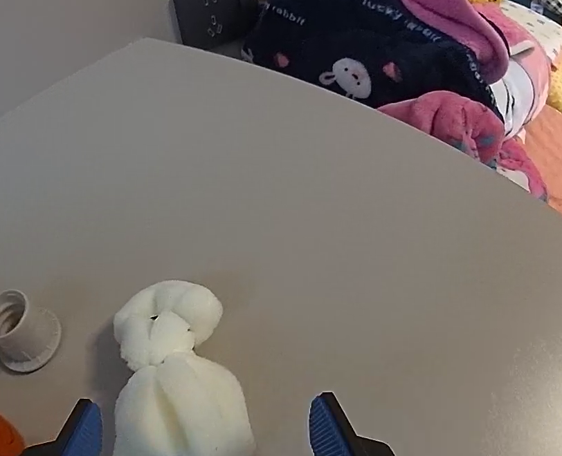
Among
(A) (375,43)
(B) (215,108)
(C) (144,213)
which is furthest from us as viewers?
(A) (375,43)

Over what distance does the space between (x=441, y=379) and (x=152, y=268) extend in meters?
0.136

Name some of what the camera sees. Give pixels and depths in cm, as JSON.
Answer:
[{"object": "white sponge brush", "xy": [178, 394], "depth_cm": 12.1}]

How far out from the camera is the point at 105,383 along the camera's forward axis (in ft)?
0.494

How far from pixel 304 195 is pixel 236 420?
0.419ft

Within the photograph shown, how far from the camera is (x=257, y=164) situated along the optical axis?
0.240 metres

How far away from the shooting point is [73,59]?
351 millimetres

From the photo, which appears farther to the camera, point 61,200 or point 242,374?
point 61,200

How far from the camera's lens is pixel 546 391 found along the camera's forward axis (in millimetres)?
145

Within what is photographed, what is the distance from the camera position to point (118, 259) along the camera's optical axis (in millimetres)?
195

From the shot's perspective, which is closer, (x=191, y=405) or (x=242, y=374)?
(x=191, y=405)

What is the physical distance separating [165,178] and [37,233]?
80 mm

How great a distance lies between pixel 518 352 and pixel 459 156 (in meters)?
0.131

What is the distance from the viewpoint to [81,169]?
24.7 centimetres

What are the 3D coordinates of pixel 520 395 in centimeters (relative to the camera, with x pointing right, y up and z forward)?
(10.2, -6.2, 14.5)

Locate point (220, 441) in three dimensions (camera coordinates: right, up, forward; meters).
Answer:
(-0.017, -0.065, 0.118)

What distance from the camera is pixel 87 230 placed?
21.0 cm

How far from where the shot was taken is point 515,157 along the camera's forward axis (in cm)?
55.5
